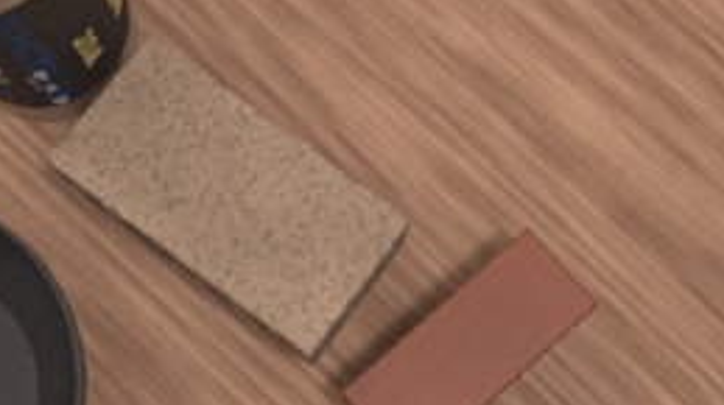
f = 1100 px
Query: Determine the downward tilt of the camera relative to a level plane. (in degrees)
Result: About 77°
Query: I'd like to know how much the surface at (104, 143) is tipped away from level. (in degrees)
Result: About 0°
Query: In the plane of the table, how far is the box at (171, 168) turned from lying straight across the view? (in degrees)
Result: About 36°
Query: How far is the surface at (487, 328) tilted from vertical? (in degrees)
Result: About 90°
